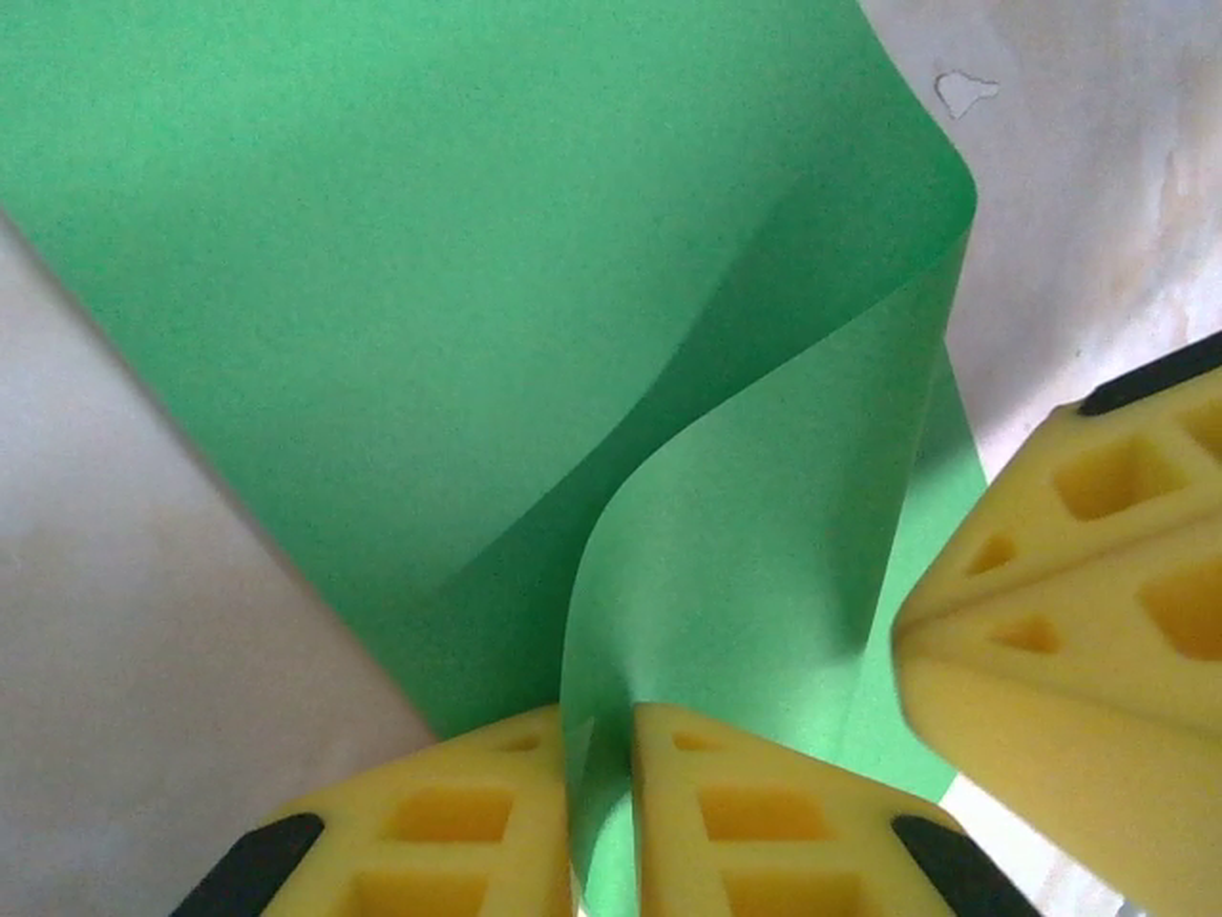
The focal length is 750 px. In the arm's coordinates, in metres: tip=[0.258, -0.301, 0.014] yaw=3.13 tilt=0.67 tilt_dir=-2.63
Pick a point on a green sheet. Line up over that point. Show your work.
Green sheet: pixel (541, 306)
Going straight down, the gripper lands at: (605, 739)
Offset right in the picture: about -0.008 m
Offset up in the picture: about 0.052 m
Picture right, in the arm's axes = (cos(yaw), sin(yaw)) = (cos(3.13), sin(3.13)) = (-1.000, 0.012)
Picture up, in the arm's axes = (-sin(yaw), cos(yaw)) = (-0.012, -1.000)
Move = offset right * picture right + offset up * picture up = -0.008 * (-1.000, 0.012) + 0.052 * (-0.012, -1.000) = (0.007, -0.052) m
Target = tip + move = (0.258, -0.301) + (0.007, -0.052) = (0.265, -0.353) m
Length of the move = sqrt(0.007^2 + (-0.052)^2) = 0.052 m
Already lined up (within 0.02 m)? 0.052 >= 0.02, so no
